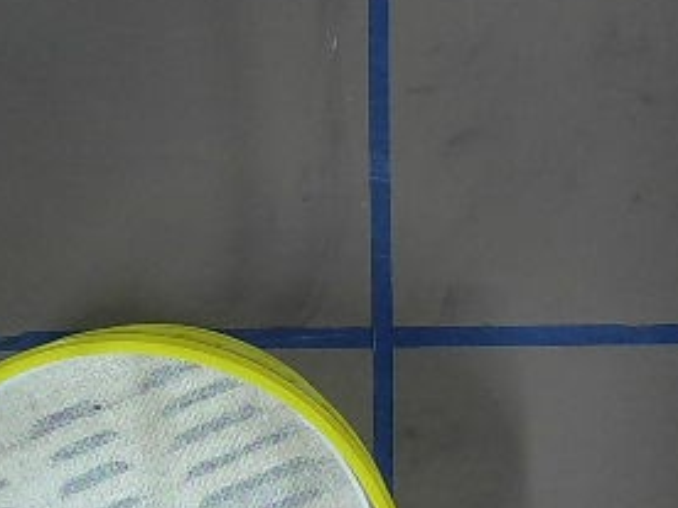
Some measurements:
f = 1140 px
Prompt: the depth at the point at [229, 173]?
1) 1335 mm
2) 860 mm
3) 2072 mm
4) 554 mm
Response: 4

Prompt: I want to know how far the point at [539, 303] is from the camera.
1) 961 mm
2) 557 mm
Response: 2

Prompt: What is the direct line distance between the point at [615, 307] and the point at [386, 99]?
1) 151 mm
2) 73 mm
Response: 1

